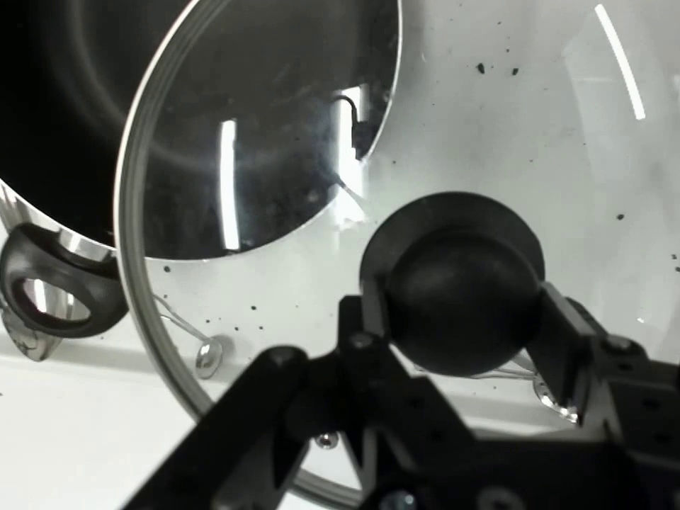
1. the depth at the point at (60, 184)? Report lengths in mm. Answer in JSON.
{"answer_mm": 332}
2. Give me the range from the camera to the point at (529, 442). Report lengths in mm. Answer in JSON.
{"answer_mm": 95}
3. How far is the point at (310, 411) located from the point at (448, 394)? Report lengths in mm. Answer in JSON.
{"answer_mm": 365}
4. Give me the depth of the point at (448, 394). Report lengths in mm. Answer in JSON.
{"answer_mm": 454}
